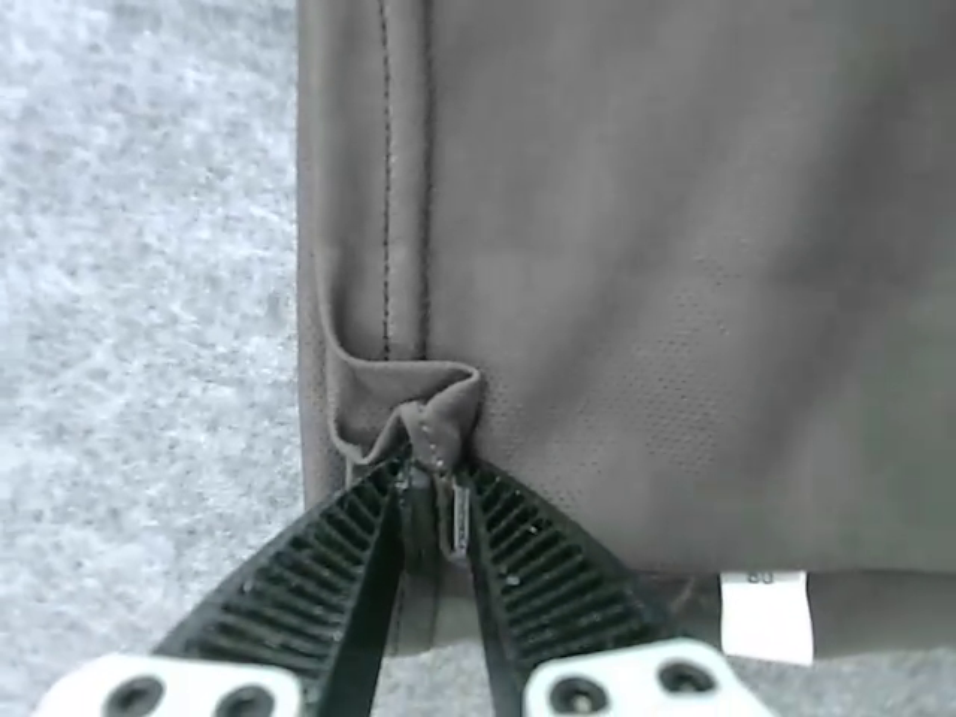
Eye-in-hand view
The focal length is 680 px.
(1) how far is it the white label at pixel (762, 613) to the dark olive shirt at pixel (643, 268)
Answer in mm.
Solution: around 68 mm
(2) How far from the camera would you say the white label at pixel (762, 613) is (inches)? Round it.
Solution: around 5 in
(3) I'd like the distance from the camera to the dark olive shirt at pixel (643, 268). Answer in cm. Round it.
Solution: around 11 cm
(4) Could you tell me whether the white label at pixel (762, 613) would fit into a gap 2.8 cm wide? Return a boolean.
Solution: true
